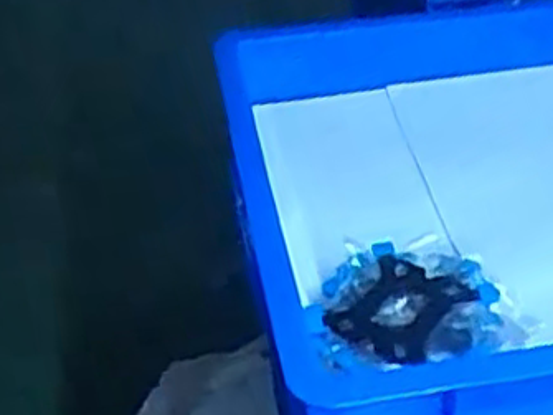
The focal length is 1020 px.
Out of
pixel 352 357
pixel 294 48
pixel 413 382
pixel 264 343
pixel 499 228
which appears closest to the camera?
pixel 413 382

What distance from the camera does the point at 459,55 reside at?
847mm

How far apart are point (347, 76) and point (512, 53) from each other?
0.485 feet

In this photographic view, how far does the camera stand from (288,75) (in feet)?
2.666

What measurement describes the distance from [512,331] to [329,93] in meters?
0.307

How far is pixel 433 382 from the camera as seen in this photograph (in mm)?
520

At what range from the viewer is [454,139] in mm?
821

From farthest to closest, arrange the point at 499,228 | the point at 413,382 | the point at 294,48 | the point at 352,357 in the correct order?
the point at 294,48 > the point at 499,228 > the point at 352,357 > the point at 413,382

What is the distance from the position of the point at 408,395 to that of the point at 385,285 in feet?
0.386

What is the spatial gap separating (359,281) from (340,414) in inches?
5.17

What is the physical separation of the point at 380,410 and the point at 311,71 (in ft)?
1.185

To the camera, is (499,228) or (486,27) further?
(486,27)

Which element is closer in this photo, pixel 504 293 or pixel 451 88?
pixel 504 293

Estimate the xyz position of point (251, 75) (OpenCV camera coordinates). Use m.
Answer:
(-0.019, -0.104, 0.805)

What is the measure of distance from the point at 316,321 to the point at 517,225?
0.189 metres

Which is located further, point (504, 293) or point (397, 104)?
point (397, 104)

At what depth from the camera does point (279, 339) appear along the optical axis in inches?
20.24

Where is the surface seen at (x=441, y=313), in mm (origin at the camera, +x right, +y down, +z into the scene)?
(98, 62, 602)

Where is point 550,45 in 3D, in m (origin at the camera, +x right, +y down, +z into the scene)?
(0.235, -0.139, 0.871)

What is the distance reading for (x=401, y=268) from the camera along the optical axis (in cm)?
63.4

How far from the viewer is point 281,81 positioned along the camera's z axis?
818mm

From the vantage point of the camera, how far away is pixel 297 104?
831 millimetres

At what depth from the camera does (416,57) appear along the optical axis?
836 millimetres
